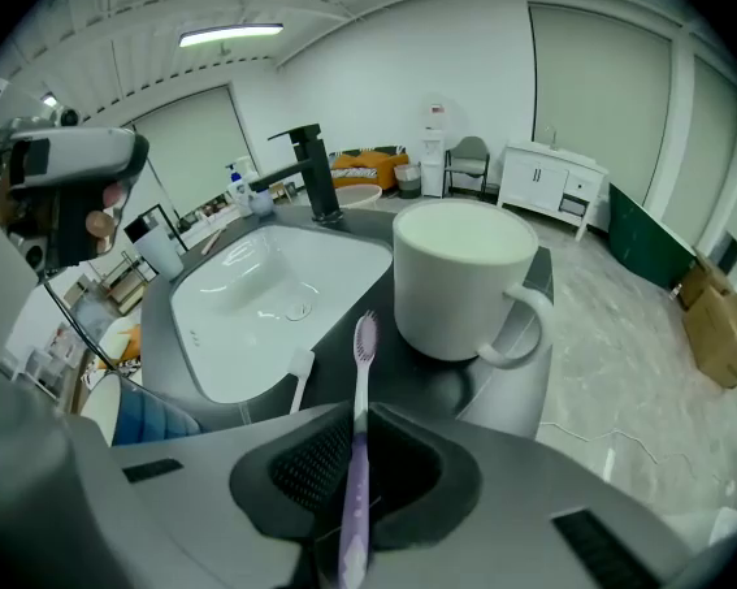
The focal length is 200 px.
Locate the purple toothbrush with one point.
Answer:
(358,407)

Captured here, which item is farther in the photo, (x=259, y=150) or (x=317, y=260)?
(x=259, y=150)

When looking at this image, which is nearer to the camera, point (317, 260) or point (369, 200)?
point (317, 260)

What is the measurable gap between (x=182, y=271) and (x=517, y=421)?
0.648 metres

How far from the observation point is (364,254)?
329 millimetres

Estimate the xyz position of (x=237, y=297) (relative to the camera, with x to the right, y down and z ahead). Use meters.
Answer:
(-0.320, 0.003, 0.425)

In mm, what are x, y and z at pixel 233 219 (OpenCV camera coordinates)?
(-2578, -1494, 3219)

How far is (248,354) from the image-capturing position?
32.2 centimetres

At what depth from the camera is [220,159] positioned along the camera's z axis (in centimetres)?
275.1

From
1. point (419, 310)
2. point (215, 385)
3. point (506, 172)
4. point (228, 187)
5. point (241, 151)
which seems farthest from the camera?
point (241, 151)

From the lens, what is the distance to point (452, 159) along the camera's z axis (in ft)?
7.334

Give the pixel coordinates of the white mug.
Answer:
[460, 282]

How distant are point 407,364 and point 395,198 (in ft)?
9.815

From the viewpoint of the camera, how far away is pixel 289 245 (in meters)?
0.460

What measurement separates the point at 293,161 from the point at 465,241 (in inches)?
193.61

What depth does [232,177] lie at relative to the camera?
0.497 metres

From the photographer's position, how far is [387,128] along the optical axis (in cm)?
256.4

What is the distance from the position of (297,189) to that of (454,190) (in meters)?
3.254

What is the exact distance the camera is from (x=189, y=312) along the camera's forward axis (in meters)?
0.314
